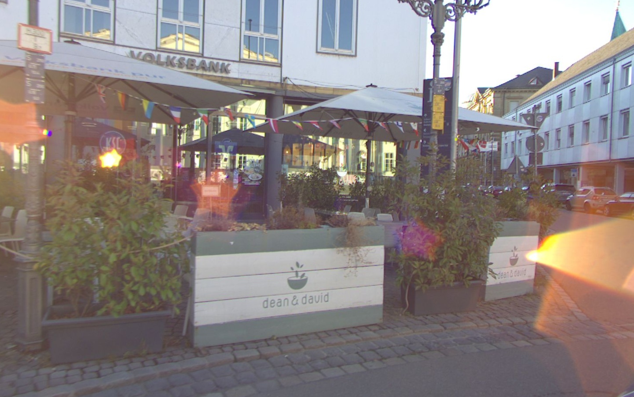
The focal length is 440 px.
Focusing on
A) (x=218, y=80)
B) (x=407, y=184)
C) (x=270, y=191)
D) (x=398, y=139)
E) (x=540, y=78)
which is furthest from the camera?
(x=540, y=78)

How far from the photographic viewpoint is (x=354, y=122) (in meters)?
10.8

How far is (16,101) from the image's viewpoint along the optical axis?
24.6 feet

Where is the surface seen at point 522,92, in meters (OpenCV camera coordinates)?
(34.05, -17.09, 76.20)

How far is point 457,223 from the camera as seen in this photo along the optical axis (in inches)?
193

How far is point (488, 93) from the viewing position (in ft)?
266

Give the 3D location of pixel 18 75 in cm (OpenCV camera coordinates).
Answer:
(-502, -198, 687)

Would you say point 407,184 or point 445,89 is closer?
point 407,184

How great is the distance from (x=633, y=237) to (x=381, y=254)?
33.5 feet

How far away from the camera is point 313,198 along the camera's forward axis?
1053 cm

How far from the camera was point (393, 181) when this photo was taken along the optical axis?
418 inches

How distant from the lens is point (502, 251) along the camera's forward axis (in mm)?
5856

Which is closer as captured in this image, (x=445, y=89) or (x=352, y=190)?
(x=445, y=89)

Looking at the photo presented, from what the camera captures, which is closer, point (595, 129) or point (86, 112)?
point (86, 112)

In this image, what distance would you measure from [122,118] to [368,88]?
5.04 meters

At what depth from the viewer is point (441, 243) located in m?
4.98

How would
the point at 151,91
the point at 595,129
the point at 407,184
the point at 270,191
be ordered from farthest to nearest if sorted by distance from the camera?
the point at 595,129 > the point at 270,191 > the point at 151,91 > the point at 407,184

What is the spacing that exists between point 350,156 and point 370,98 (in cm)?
5043

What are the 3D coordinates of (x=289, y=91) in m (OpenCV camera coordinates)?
(-0.83, -3.07, 12.94)

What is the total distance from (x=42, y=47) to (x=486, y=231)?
465 centimetres

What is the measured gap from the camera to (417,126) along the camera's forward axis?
7.18 metres

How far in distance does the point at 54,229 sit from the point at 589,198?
102ft

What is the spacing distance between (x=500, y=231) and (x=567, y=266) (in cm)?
383
